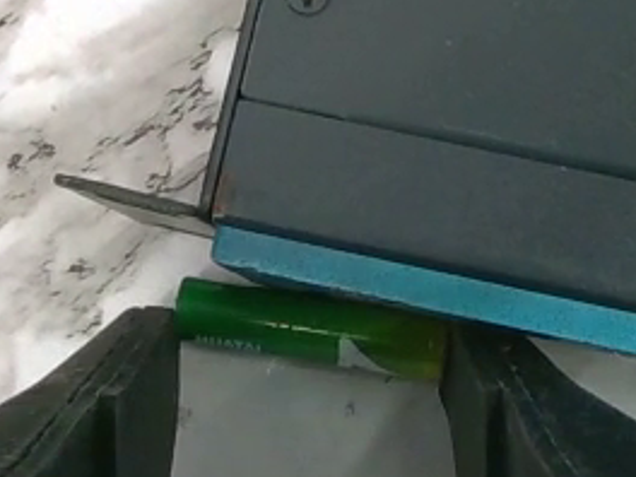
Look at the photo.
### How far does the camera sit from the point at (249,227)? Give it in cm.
11.4 cm

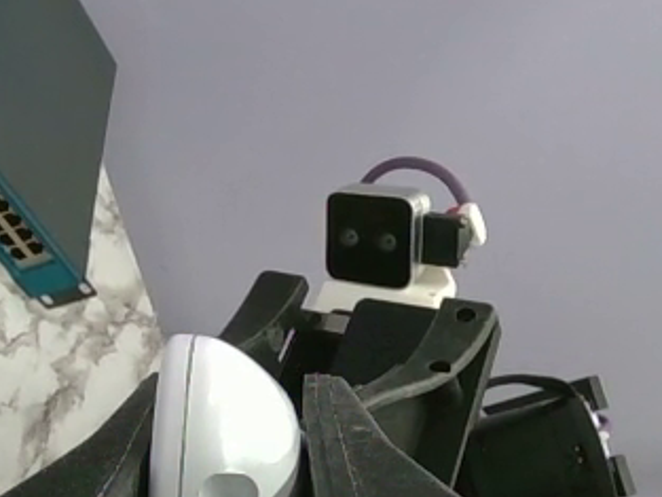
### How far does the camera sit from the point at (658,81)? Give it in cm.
77.3 cm

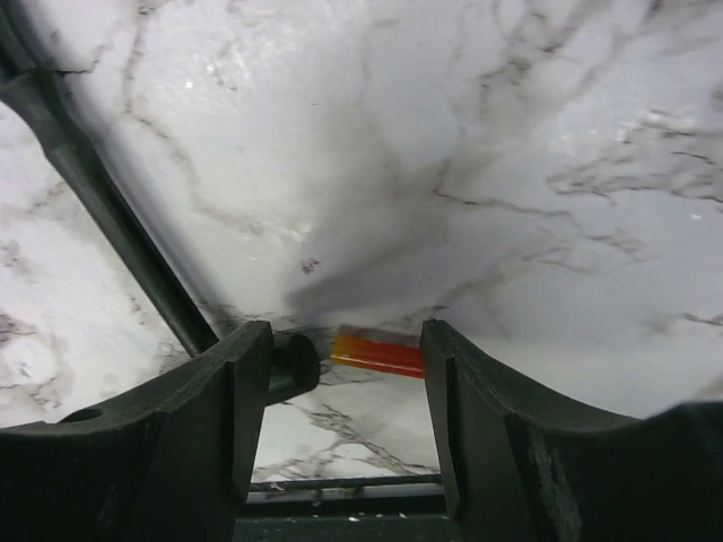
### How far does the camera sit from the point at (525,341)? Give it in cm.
14.9 cm

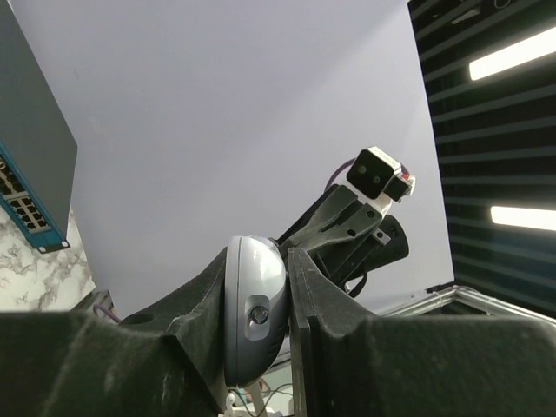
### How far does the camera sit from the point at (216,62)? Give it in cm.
81.7 cm

